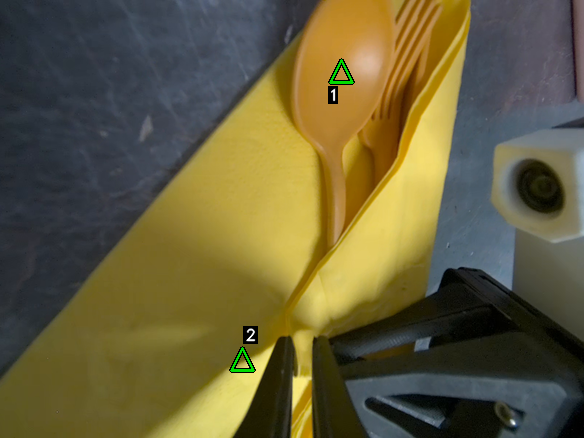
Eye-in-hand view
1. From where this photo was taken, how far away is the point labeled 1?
7.5 centimetres
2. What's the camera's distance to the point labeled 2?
9.6 centimetres
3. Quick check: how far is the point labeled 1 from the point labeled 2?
10.1 centimetres
